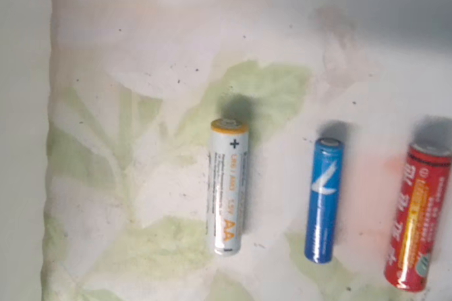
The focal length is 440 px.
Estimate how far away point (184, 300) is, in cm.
19.6
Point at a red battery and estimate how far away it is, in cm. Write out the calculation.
Pixel: (427, 167)
Edges: (402, 289), (432, 146)
Span in the image = sqrt((432 - 402)^2 + (289 - 146)^2) = 146 px
Physical span: about 4.9 cm
Distance = focal length * physical span / span in the image = 440 * 4.9 / 146 = 14.8 cm
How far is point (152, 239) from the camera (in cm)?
19.4
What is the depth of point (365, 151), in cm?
16.0
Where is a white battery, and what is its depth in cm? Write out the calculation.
Pixel: (230, 134)
Edges: (222, 255), (230, 119)
Span in the image = sqrt((230 - 222)^2 + (255 - 119)^2) = 136 px
Physical span: about 5.0 cm
Distance = focal length * physical span / span in the image = 440 * 5.0 / 136 = 16.2 cm
